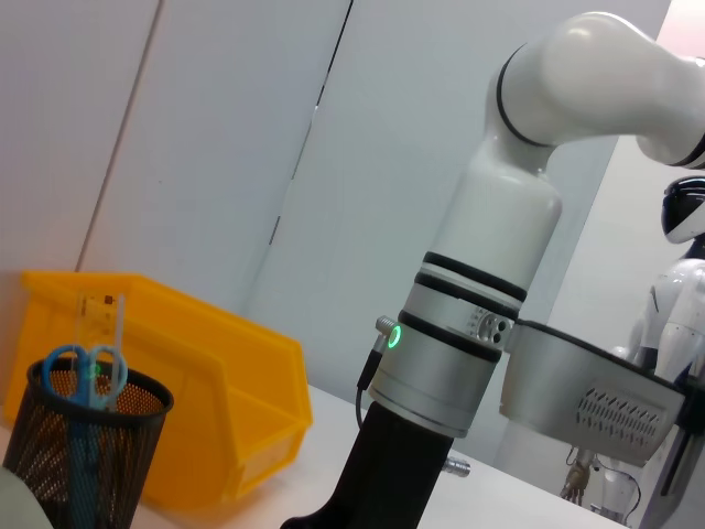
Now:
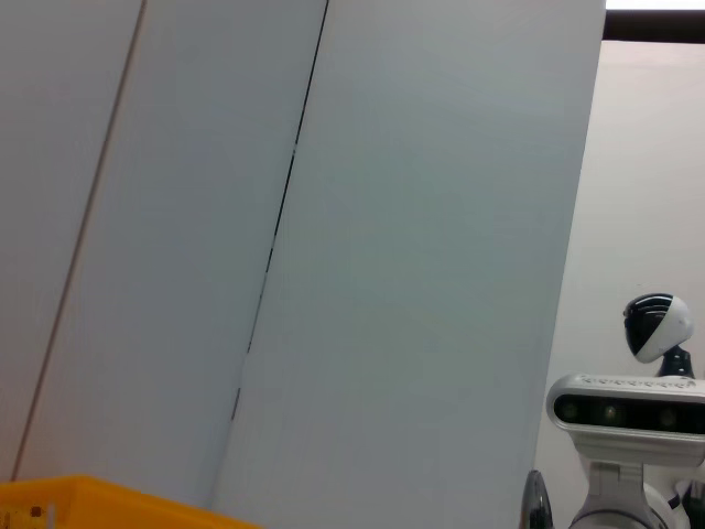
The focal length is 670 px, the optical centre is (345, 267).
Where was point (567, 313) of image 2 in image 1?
[607, 184]
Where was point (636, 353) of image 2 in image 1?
[667, 232]
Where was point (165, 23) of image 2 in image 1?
out of view
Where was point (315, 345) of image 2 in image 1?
[356, 185]
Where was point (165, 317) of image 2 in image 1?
[219, 139]
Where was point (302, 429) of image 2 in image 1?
[333, 262]
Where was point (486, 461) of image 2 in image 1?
hidden
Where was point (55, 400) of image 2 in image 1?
[117, 204]
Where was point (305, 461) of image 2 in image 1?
[333, 291]
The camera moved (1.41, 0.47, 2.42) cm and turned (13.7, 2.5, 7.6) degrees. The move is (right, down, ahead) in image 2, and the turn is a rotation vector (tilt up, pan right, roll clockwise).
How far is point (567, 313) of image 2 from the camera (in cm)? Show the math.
Match in image 1: (607, 184)
Lens distortion: small
With the camera's turn undone = (607, 184) rotated by (-13.7, -2.5, -7.6) degrees = (570, 313)
Shift in x = 570 − 567 = 3 px, too small to triangulate
Estimated depth ≈ 280.5 cm
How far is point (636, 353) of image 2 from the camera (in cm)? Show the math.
Match in image 1: (667, 232)
Lens distortion: small
With the camera's turn undone = (667, 232) rotated by (-13.7, -2.5, -7.6) degrees = (638, 352)
Shift in x = 638 − 636 = 2 px, too small to triangulate
Estimated depth ≈ 209.8 cm
